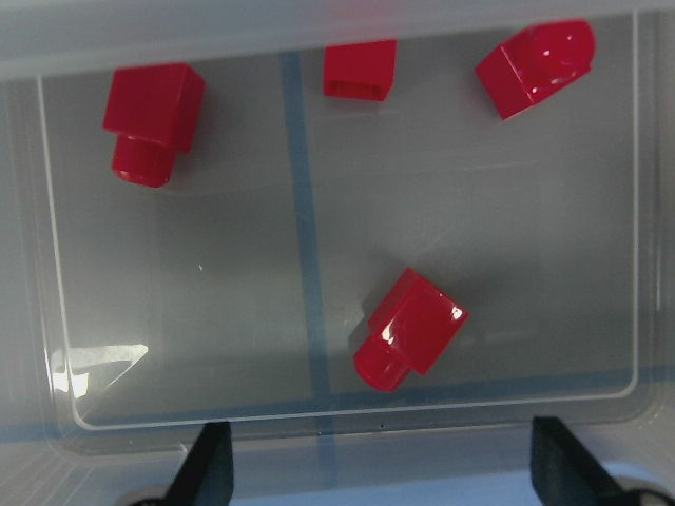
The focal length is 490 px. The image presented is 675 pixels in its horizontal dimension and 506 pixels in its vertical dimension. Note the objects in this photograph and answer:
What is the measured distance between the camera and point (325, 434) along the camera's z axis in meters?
0.267

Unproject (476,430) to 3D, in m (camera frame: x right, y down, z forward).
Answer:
(0.073, 0.097, 0.265)

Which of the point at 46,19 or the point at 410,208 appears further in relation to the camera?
the point at 410,208

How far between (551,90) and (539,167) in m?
0.057

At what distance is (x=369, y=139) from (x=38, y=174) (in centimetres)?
17.1

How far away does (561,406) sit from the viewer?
269mm

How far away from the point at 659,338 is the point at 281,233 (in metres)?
0.214

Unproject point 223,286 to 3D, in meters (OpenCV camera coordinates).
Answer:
(-0.063, 0.018, 0.258)

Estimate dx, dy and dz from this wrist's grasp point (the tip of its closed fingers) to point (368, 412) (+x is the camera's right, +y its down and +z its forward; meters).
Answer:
(0.003, 0.030, 0.107)

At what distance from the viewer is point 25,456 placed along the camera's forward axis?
0.251 meters

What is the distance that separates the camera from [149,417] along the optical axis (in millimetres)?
264

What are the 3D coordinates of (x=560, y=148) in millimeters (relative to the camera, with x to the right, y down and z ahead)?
(114, -54, 255)

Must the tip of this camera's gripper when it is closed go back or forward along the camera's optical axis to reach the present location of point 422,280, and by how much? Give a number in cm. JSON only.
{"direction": "forward", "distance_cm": 6.6}

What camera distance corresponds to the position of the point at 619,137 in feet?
0.835

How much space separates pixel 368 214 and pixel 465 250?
0.055m

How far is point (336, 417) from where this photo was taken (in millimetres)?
267

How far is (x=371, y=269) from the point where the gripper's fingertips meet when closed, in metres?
0.111

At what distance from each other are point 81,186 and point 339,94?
140 mm

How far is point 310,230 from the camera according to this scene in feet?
0.842

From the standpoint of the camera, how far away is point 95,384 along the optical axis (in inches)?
10.31

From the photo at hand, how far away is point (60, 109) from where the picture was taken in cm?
24.6

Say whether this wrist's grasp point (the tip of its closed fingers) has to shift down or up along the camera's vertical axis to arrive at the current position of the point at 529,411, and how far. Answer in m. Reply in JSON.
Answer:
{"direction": "down", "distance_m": 0.030}

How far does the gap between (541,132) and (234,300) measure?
0.184 meters
